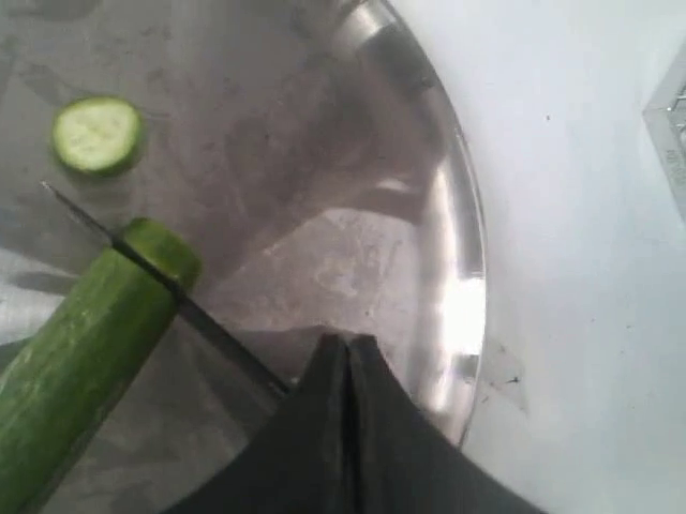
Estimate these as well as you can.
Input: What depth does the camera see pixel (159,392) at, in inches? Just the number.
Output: 6.4
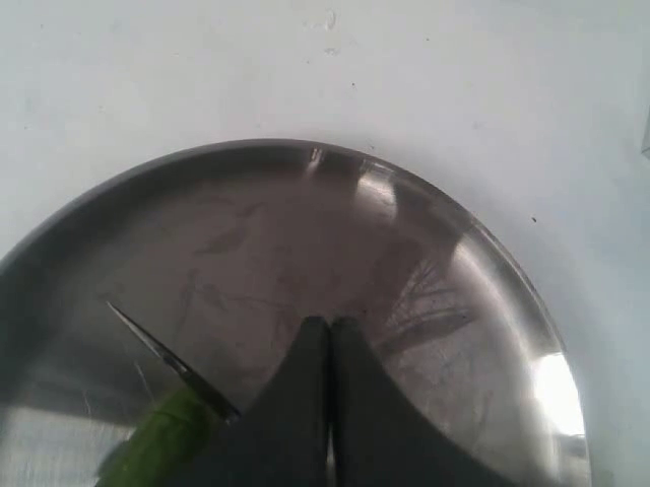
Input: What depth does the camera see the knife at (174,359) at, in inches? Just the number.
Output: 7.3
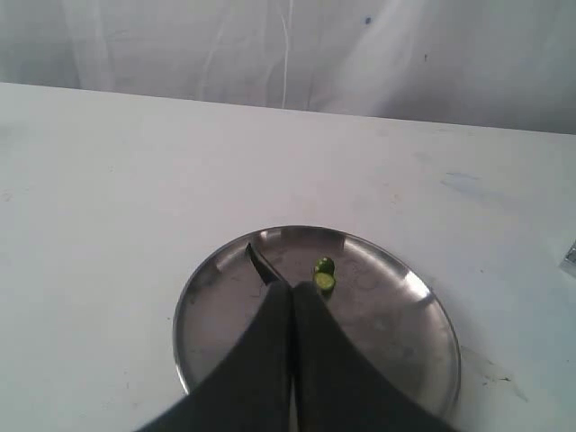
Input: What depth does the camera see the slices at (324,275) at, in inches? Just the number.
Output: 18.2
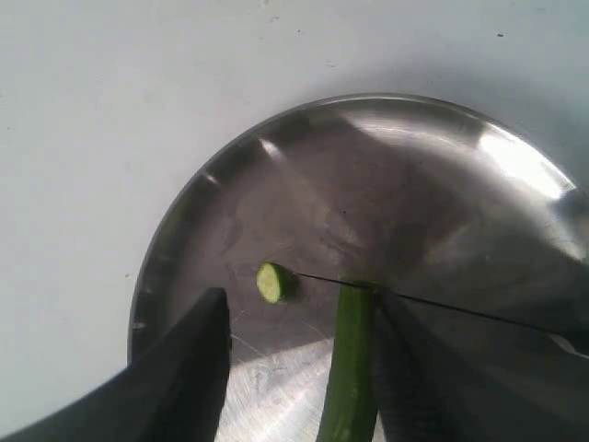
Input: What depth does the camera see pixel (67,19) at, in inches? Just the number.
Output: 14.3
